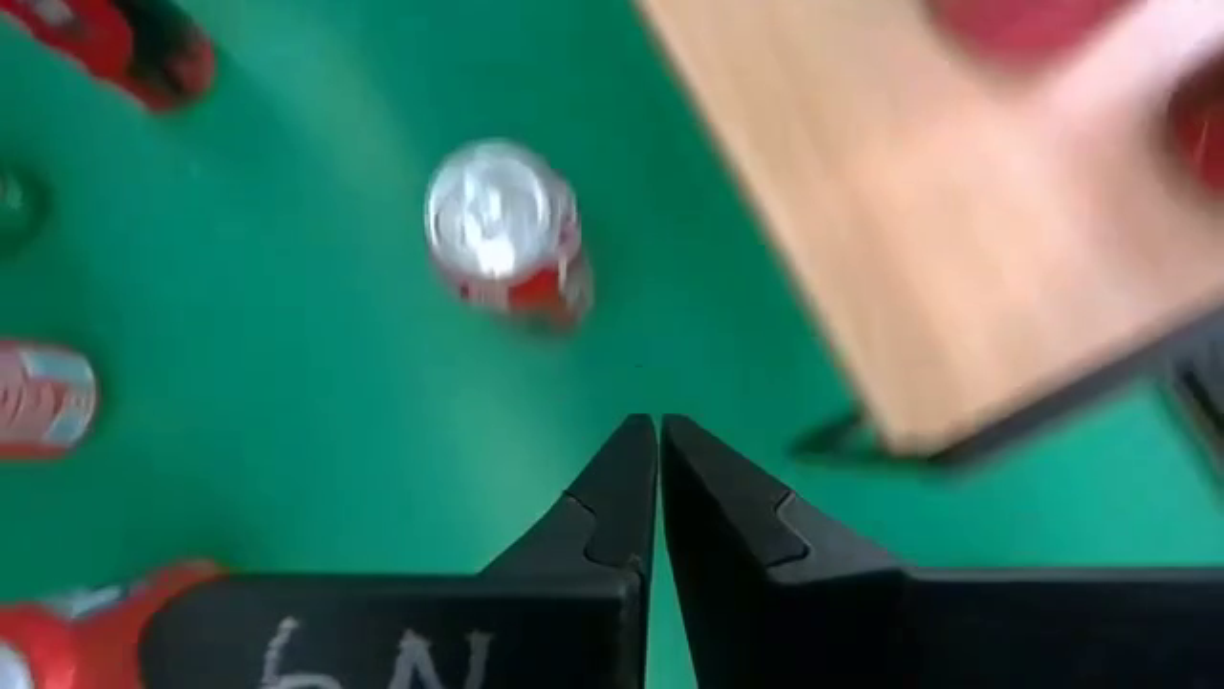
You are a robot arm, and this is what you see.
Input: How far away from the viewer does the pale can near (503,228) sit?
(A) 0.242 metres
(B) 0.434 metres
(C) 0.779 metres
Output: A
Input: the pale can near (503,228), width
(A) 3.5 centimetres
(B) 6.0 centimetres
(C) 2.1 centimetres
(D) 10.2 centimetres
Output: B
